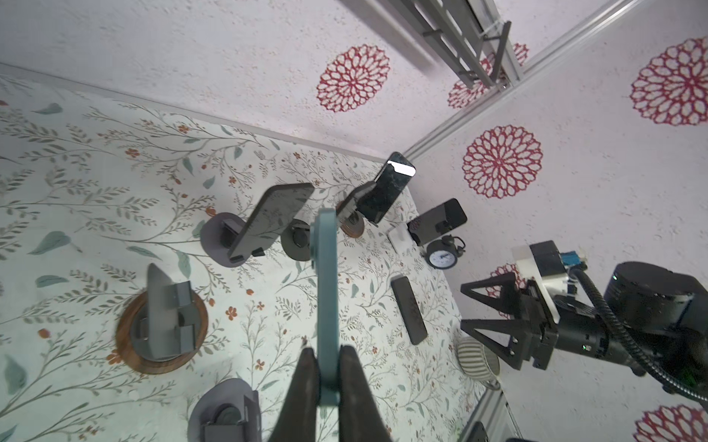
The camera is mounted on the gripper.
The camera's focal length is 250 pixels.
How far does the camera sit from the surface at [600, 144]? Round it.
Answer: About 69 centimetres from the camera.
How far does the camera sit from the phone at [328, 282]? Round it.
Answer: About 9 centimetres from the camera.
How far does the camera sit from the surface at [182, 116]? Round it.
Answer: About 41 centimetres from the camera.
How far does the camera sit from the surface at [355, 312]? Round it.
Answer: About 52 centimetres from the camera.
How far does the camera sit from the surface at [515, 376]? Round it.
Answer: About 82 centimetres from the camera.
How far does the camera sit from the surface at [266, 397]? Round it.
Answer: About 34 centimetres from the camera.
